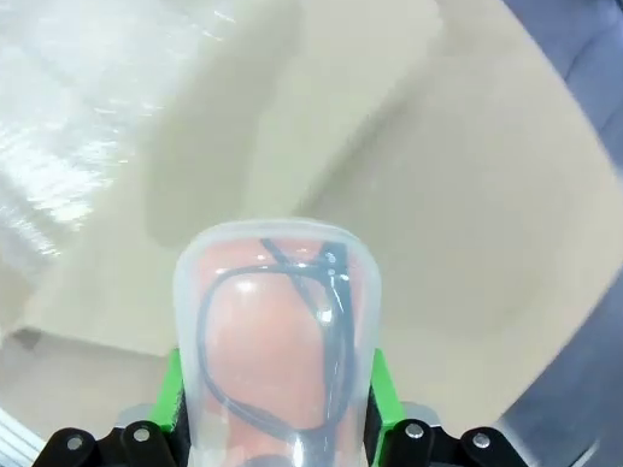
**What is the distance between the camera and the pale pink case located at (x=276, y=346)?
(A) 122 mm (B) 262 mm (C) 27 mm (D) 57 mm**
A

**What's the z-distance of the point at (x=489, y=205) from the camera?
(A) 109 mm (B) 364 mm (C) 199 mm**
B

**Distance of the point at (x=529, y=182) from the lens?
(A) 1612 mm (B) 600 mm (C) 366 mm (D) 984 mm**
C

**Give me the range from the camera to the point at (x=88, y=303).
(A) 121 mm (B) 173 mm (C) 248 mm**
C

